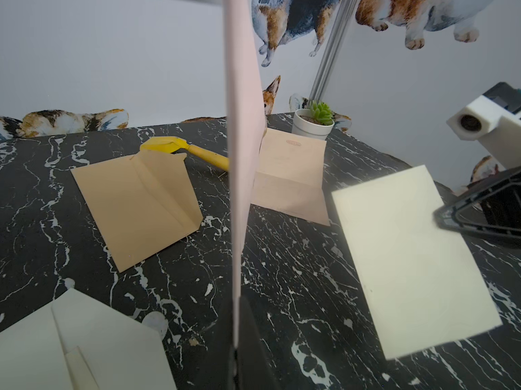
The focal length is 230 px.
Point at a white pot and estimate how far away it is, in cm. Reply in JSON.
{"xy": [307, 129], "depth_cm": 50.5}
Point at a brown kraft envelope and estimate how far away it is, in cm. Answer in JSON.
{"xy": [138, 190], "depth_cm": 36.8}
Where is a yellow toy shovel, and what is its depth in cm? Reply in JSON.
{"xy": [167, 144], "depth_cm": 43.9}
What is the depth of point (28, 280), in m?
0.241
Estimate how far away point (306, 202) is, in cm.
42.2
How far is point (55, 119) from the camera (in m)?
0.463
